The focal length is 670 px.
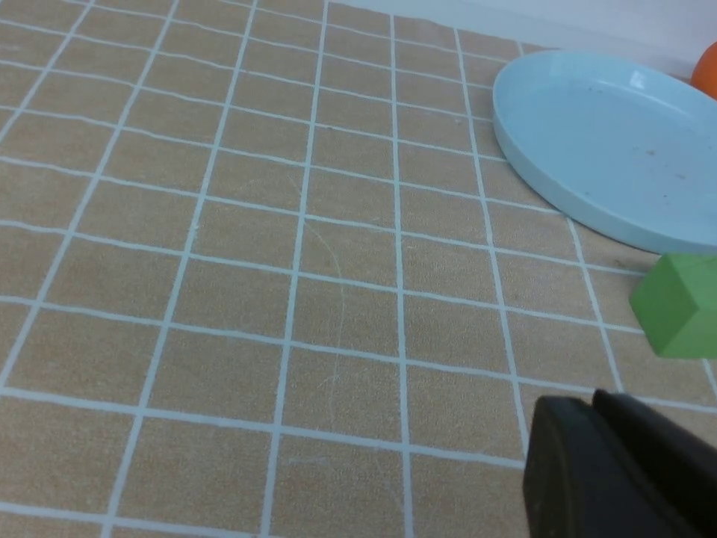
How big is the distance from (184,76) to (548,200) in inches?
8.49

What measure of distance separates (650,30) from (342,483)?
1.556ft

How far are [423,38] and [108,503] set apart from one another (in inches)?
15.08

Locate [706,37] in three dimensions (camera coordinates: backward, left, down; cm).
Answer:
(-55.5, -27.6, -18.4)

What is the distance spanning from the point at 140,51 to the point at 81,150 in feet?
0.325

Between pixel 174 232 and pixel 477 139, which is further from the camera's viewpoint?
pixel 477 139

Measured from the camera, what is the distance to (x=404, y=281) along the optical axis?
0.312m

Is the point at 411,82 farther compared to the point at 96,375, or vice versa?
the point at 411,82

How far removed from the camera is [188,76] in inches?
15.14

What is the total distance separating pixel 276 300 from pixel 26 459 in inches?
4.44

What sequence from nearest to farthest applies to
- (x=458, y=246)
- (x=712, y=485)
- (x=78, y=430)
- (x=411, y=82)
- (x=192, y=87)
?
(x=712, y=485) < (x=78, y=430) < (x=458, y=246) < (x=192, y=87) < (x=411, y=82)

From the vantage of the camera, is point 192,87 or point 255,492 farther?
point 192,87

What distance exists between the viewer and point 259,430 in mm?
242

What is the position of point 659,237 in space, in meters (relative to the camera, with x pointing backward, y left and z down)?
(-0.355, -0.154, -0.016)

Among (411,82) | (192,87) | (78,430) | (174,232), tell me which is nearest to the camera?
(78,430)

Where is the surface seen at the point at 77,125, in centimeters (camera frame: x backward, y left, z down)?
(-33.4, 14.1, -7.2)

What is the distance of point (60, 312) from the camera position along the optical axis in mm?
257

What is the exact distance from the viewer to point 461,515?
0.238 metres

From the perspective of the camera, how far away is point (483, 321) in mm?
306

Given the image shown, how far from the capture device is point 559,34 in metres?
0.534

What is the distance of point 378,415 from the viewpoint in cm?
25.9

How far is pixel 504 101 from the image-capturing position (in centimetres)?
42.4

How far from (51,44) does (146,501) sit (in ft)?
0.914
